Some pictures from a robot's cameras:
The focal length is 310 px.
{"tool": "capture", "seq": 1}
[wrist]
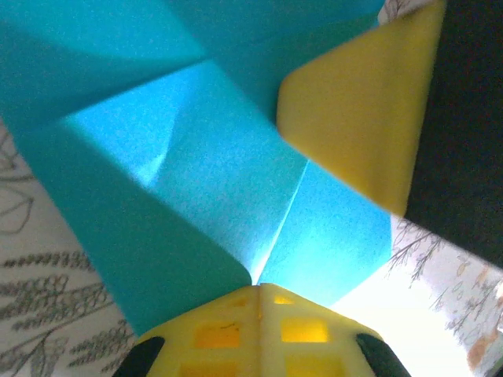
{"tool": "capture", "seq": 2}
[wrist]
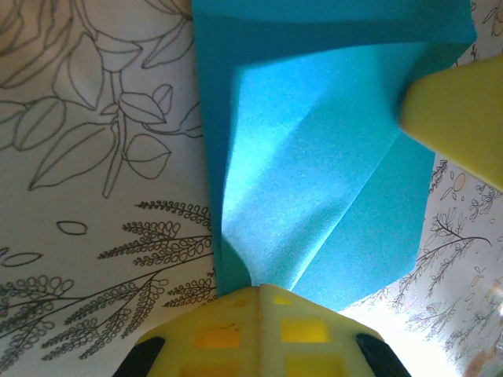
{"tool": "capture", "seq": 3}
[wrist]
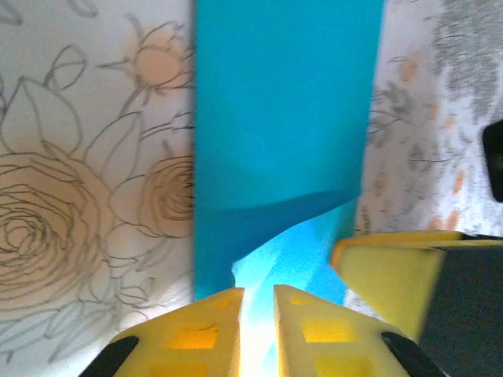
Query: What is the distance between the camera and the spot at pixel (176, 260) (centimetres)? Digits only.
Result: 9.9
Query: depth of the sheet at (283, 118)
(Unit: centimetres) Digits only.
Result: 11.3
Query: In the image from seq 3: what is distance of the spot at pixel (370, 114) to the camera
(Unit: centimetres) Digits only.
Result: 15.0
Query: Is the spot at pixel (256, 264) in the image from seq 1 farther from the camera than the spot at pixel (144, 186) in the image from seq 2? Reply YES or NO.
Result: YES.
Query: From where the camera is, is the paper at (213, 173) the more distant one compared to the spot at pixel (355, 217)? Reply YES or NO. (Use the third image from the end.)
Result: NO.
